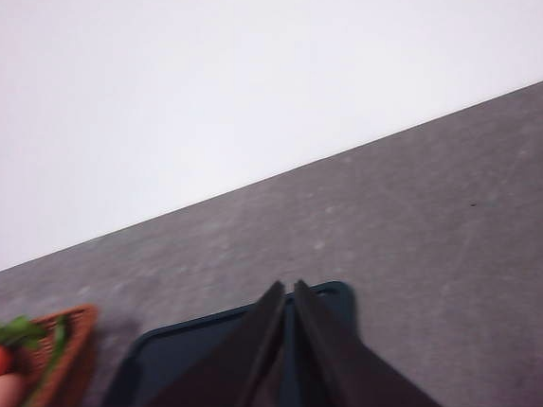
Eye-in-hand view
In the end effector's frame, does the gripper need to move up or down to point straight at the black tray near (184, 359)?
Down
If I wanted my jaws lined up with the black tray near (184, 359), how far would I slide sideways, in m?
Left by 0.108 meters
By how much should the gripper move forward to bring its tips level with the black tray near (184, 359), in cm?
Approx. 25.0 centimeters
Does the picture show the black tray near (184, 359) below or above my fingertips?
Below
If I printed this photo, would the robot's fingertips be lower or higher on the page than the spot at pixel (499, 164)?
Lower
